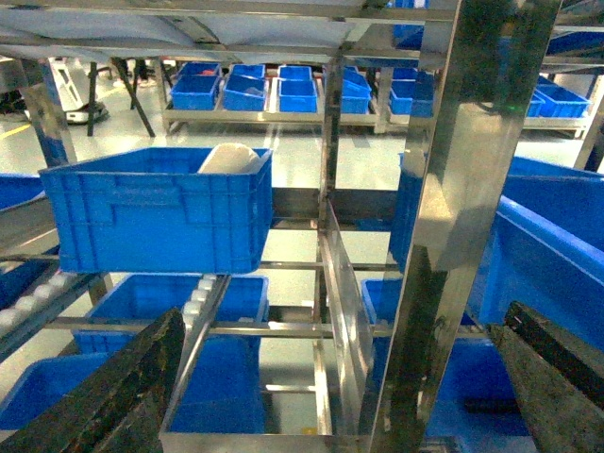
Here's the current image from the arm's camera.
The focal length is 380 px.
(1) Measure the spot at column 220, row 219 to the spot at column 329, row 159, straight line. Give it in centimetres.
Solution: around 42.8 cm
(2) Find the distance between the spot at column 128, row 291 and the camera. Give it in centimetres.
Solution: around 112.8 cm
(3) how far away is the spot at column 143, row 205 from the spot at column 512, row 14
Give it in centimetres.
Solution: around 53.7 cm
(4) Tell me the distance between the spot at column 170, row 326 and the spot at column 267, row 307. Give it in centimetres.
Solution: around 111.0 cm
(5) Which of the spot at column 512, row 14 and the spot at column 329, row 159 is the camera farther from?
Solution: the spot at column 329, row 159
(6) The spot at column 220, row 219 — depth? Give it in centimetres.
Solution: around 58.1 cm
